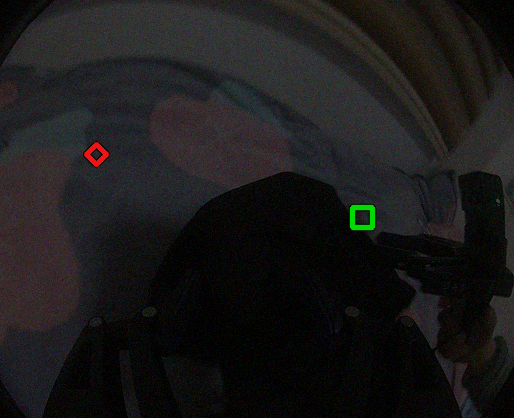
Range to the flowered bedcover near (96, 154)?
0.156m
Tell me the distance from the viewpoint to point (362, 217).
0.314m
